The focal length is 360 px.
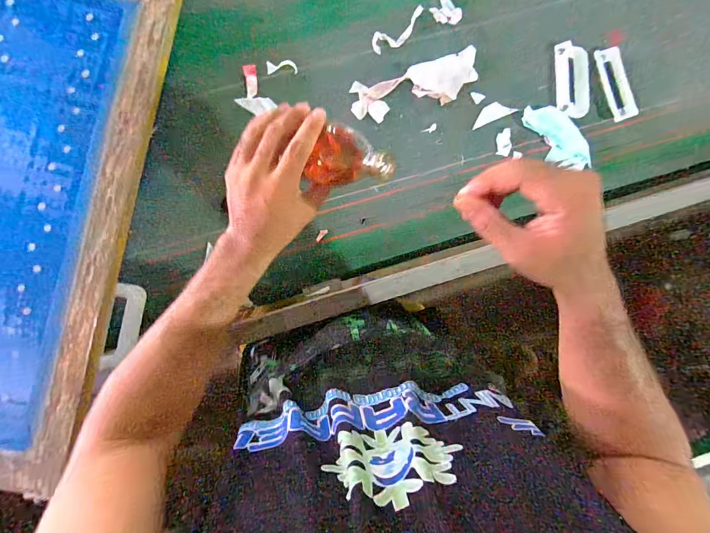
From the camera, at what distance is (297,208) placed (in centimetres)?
38.2

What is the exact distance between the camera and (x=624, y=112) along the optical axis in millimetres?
591

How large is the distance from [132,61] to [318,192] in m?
0.365

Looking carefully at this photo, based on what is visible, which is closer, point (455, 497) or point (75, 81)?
point (455, 497)

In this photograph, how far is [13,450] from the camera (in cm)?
46.0

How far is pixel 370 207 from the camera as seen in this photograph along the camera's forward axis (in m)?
0.583

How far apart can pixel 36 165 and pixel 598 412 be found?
2.418 feet

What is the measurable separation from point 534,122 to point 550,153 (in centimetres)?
5.8

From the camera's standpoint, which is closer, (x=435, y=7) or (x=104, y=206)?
(x=104, y=206)

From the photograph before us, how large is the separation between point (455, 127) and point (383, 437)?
1.635ft

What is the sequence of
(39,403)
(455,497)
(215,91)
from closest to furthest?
(455,497) < (39,403) < (215,91)

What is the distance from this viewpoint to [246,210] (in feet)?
1.180

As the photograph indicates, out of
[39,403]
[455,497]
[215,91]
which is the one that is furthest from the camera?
[215,91]

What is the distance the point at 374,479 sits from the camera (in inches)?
10.01

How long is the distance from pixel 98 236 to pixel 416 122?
0.501m

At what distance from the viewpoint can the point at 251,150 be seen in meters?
0.344

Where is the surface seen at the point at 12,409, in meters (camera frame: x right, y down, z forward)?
(-0.444, 0.185, 0.467)

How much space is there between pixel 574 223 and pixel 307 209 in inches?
9.96

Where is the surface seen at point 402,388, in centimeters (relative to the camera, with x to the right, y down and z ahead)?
(4.7, 11.9, 35.1)

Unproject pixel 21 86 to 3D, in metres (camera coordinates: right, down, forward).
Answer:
(-0.464, -0.251, 0.501)

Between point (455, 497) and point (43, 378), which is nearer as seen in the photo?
point (455, 497)

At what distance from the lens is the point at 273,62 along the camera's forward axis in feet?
1.871

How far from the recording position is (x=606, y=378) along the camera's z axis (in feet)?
1.041
